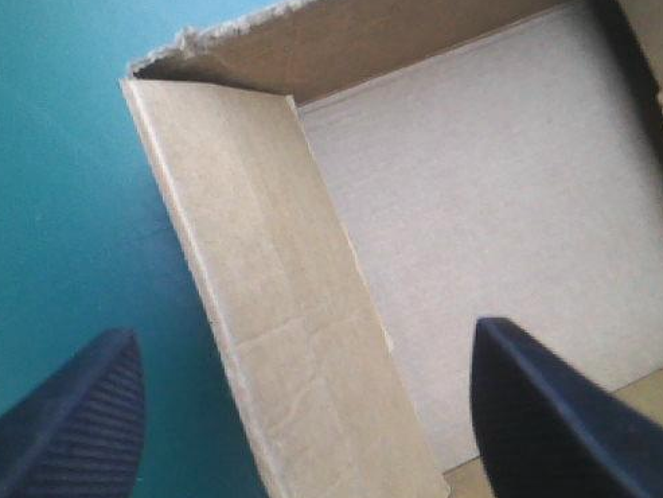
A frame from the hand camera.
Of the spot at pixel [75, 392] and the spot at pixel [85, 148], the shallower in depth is the spot at pixel [75, 392].
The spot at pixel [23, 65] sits 29 centimeters from the camera.
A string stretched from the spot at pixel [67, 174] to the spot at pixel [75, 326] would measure 7 centimeters.
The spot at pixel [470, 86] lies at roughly 32 centimeters from the camera.
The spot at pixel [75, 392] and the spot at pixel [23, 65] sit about 25 centimeters from each other.
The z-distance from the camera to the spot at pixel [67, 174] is 29 centimeters.
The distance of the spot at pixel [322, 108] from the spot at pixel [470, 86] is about 7 centimeters.
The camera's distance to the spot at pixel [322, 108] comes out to 31 centimeters.
